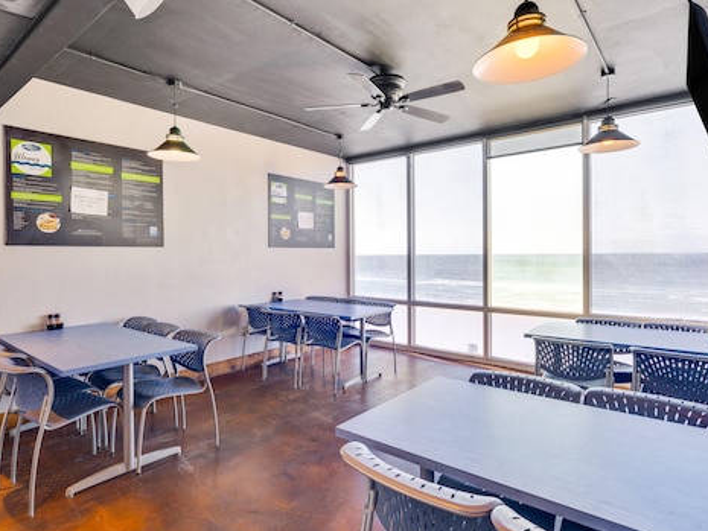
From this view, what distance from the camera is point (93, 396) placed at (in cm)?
263

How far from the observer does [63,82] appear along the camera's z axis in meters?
3.53

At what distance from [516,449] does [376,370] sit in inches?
147

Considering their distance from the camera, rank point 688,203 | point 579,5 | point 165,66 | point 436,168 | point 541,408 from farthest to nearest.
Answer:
point 436,168 > point 688,203 > point 165,66 > point 579,5 > point 541,408

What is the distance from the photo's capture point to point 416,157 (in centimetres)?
598

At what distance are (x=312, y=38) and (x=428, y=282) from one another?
376 centimetres

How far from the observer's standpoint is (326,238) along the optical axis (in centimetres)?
629

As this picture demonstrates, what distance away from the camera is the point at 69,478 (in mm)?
2529

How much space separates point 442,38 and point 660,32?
153 centimetres

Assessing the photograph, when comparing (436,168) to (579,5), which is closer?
(579,5)

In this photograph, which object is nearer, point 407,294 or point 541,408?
point 541,408

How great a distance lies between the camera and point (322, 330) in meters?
4.33

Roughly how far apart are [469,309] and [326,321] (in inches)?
84.4

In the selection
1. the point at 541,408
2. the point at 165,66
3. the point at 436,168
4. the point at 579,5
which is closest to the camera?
the point at 541,408

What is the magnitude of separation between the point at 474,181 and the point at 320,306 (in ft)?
8.62

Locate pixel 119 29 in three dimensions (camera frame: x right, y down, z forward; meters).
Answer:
(-1.61, -1.62, 2.74)

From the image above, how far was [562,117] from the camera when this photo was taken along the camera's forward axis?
4629 mm

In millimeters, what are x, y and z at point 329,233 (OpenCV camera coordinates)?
(-390, -505, 6341)

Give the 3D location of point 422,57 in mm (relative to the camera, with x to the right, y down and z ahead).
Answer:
(551, -1689, 3265)

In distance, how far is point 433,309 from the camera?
19.0ft

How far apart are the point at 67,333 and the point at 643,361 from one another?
4199mm

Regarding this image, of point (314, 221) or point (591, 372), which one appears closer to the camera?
point (591, 372)

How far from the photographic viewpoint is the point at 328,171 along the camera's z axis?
20.8 ft
